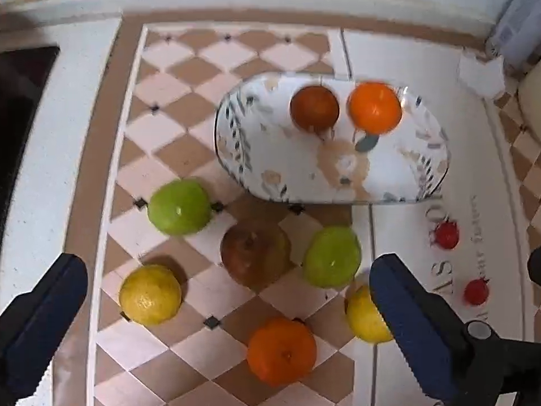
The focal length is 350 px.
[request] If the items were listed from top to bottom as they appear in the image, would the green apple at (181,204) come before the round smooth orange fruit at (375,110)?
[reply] No
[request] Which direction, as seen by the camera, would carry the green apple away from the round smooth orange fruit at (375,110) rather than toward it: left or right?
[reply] Left
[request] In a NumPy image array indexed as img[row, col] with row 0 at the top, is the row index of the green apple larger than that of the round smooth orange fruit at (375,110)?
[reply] Yes
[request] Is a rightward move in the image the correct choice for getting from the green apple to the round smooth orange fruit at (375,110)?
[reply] Yes
